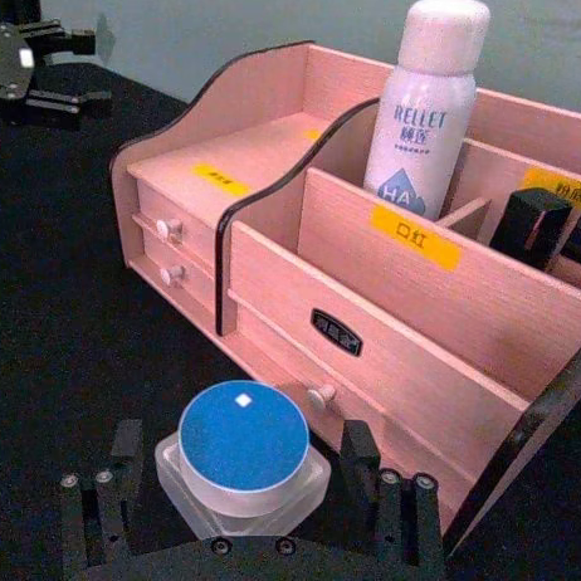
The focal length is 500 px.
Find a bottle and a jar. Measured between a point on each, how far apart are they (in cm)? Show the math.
Bottle: pixel (430, 110), depth: about 22.9 cm
Jar: pixel (242, 455), depth: about 19.4 cm
Gap in the image plane: about 17.3 cm
Depth gap = 22.9 - 19.4 = 3.5 cm
Distance = sqrt(gap in the image plane^2 + depth gap^2) = sqrt(17.3^2 + 3.5^2) = 17.7 cm
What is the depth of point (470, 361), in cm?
24.6
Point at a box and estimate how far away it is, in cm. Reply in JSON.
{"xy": [386, 318], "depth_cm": 20.5}
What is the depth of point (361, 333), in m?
0.218
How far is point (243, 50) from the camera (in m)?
0.571
